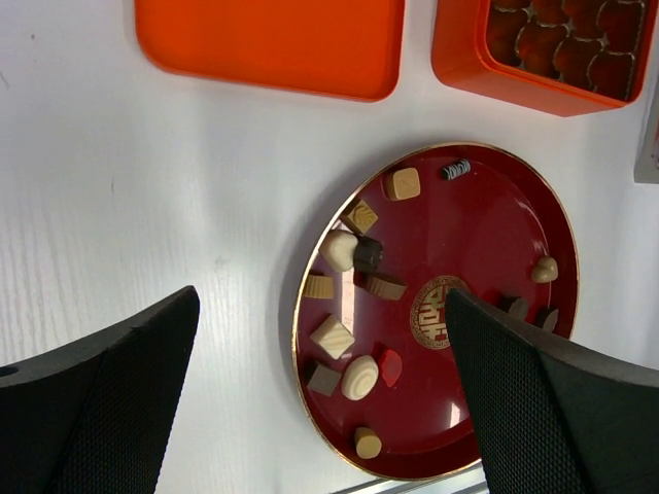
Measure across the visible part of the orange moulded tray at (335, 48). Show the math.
Real size ~ 18.6 cm
Edges: (143, 50), (400, 50)
Apparent size = 400 - 143 = 257 px
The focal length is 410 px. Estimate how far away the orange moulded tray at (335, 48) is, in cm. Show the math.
Depth = focal length * real size / apparent size = 410 * 18.6 / 257 = 29.7 cm
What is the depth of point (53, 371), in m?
0.08
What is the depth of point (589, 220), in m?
0.43
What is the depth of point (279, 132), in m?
0.29
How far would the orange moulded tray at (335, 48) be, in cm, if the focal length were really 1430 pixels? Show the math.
Depth = focal length * real size / apparent size = 1430 * 18.6 / 257 = 103.5 cm
